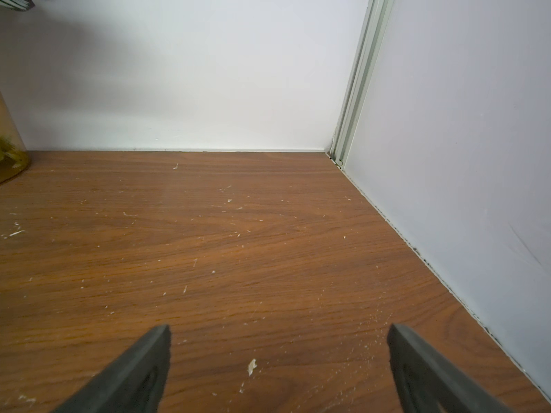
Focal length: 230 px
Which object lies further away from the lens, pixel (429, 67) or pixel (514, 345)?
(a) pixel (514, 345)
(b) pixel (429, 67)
b
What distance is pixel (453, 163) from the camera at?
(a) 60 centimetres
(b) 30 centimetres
b
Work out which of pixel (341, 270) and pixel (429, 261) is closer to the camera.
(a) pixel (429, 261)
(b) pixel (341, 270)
b
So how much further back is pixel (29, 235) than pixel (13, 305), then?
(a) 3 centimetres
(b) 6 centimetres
b
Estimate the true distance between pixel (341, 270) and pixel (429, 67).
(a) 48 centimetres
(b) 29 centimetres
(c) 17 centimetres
b
